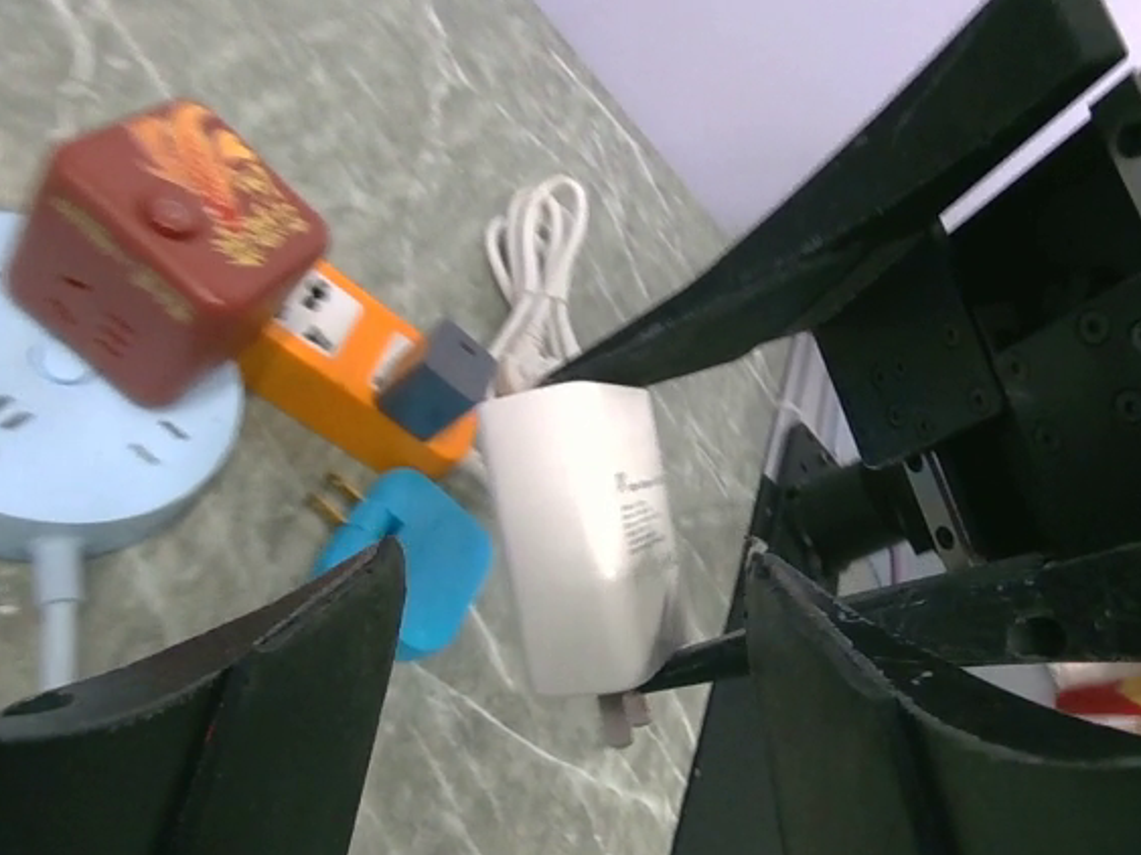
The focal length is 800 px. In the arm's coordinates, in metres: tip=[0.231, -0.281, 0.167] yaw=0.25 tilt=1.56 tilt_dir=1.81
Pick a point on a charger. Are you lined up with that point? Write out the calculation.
Charger: at (576, 529)
Where the gripper would land if lowered straight down: (571, 565)
Gap right in the picture ≈ -0.003 m
Gap up in the picture ≈ 0.004 m
Picture right, in the arm's axes = (cos(yaw), sin(yaw)) = (cos(0.25), sin(0.25)) = (0.969, 0.247)
Picture up, in the arm's axes = (-sin(yaw), cos(yaw)) = (-0.247, 0.969)
Move = gap right * picture right + gap up * picture up = -0.003 * (0.969, 0.247) + 0.004 * (-0.247, 0.969) = (-0.004, 0.003) m
New position = tip + move = (0.231, -0.281) + (-0.004, 0.003) = (0.227, -0.278) m
Distance to move = sqrt((-0.004)^2 + 0.003^2) = 0.005 m
Lined up (within 0.02 m)? 0.005 < 0.02, so yes
